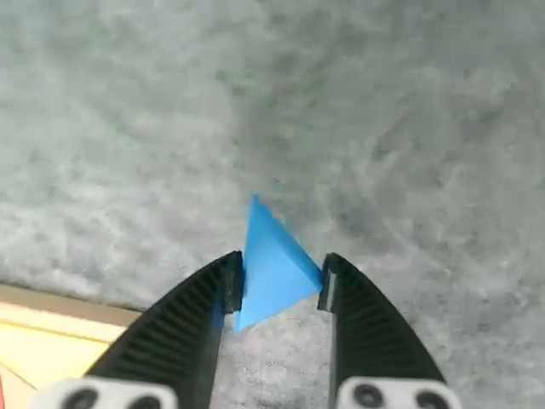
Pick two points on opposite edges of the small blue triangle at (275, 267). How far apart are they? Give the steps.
True span ≈ 2.4 cm
Opposite edges: (243, 263), (320, 274)
Apparent span = √((320 − 243)² + (274 − 263)²) = 78 px
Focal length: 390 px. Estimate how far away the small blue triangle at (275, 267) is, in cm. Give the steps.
Depth = focal length × true span ÷ apparent span = 390 × 2.4 ÷ 78 = 12.0 cm
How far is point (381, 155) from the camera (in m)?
0.119
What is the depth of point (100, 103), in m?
0.114
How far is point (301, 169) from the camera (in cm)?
12.2
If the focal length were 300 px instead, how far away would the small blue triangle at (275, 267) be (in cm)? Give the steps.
Depth = focal length × true span ÷ apparent span = 300 × 2.4 ÷ 78 = 9.2 cm
